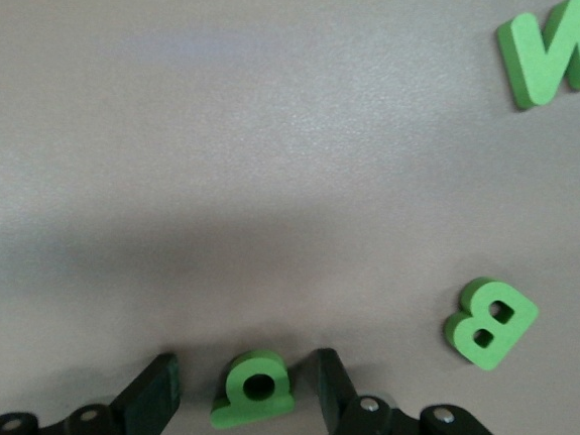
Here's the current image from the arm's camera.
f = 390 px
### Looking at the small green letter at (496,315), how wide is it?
1.0 in.

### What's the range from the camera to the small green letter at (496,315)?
5.8 in.

